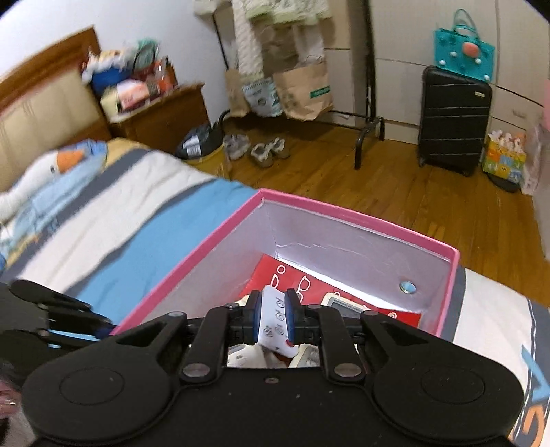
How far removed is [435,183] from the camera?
3.500 feet

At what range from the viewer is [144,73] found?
3.167ft

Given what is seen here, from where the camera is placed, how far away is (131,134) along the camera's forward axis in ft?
2.981

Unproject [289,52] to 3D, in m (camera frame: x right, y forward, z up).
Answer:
(0.108, 1.288, 1.163)

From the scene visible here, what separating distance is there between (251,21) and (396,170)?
3.369 ft

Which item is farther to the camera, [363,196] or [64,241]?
[363,196]

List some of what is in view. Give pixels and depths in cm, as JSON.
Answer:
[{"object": "pink box", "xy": [361, 220], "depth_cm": 23.3}]

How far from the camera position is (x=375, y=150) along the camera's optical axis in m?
1.325

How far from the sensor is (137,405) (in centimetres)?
4.0

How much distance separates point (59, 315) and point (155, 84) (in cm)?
115.7

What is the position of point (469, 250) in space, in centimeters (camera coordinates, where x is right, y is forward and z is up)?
(77.1, 78.5, -4.4)

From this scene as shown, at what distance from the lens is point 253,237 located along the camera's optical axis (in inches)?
12.13

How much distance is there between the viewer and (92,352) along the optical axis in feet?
0.177

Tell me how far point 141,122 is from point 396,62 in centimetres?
130.3

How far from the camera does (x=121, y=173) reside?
0.668 meters

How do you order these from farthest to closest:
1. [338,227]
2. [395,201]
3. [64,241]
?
[395,201] → [64,241] → [338,227]

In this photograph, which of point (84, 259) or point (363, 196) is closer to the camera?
point (84, 259)

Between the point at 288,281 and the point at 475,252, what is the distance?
912mm
